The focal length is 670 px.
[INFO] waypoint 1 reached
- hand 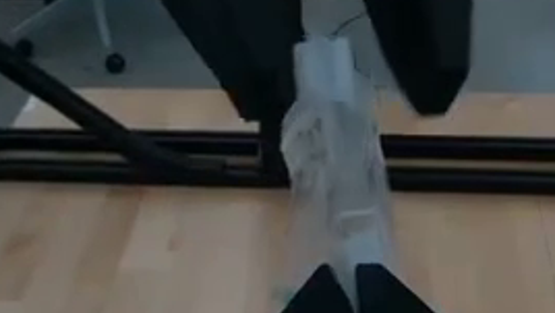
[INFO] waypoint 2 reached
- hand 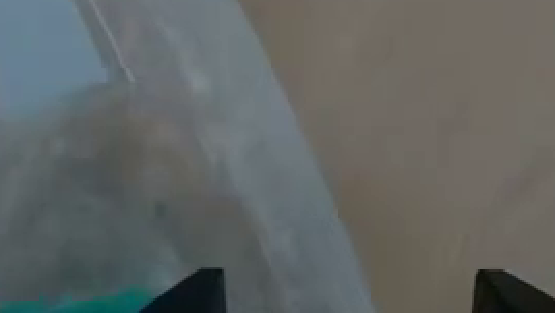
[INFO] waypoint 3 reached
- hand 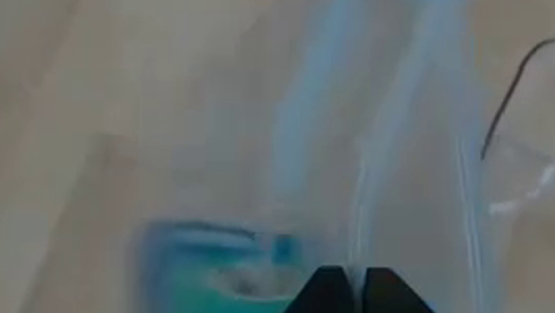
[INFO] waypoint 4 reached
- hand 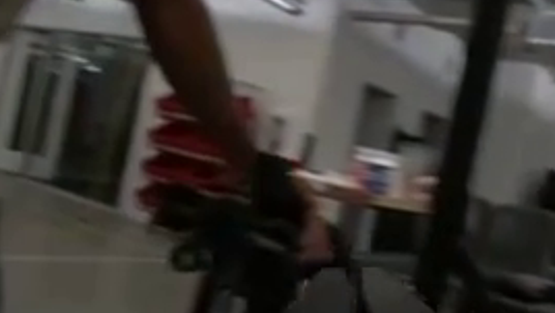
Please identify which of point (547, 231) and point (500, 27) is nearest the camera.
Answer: point (500, 27)
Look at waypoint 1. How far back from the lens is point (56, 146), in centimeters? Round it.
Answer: 79 cm
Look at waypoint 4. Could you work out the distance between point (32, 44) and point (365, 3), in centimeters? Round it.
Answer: 289 cm
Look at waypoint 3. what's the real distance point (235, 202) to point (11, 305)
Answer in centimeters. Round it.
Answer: 14 cm
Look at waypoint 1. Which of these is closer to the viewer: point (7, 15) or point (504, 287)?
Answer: point (504, 287)
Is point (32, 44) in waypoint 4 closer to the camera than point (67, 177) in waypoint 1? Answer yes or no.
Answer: no
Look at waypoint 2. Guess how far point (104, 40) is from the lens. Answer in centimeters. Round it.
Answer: 15 cm
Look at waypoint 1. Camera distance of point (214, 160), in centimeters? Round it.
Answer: 76 cm
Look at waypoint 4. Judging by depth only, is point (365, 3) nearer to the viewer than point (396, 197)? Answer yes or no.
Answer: no
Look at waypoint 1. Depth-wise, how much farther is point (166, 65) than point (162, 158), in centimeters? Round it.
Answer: 157 cm
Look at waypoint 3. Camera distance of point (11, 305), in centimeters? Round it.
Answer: 36 cm
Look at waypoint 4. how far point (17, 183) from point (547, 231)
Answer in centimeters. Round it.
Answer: 476 cm
